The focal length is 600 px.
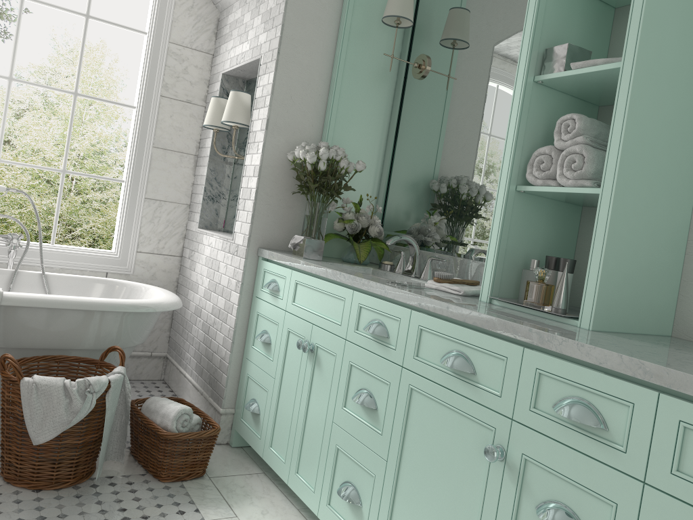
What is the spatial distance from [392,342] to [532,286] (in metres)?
12.4

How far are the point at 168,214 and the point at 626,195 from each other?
328 centimetres

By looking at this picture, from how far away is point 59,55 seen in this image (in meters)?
8.41

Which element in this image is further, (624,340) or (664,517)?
(624,340)

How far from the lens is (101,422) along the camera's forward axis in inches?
107

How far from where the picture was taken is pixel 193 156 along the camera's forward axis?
4393 mm

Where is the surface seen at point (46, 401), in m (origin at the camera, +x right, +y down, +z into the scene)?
(-1.26, 0.70, 2.51)

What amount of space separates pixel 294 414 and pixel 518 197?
1.44 meters

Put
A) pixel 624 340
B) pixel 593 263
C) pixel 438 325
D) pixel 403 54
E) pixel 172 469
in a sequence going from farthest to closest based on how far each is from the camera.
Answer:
pixel 403 54
pixel 172 469
pixel 438 325
pixel 593 263
pixel 624 340

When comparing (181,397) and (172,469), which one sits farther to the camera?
(181,397)

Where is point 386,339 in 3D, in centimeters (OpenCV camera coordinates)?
(15, 40, 229)

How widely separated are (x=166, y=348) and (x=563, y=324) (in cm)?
327

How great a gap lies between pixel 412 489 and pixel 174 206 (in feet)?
9.64

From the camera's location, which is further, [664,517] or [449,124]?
[449,124]

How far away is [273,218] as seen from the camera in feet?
11.3

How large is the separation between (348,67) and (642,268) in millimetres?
2149

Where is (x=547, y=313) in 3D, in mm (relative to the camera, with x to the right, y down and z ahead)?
(678, 265, 2027)

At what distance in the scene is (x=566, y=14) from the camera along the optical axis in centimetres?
231

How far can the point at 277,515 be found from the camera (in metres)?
2.71

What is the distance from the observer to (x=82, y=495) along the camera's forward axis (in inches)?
103

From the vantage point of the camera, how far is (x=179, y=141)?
4.33 m

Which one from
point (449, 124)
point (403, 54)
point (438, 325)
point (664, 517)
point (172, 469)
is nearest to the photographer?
point (664, 517)

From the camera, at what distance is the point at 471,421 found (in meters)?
1.86
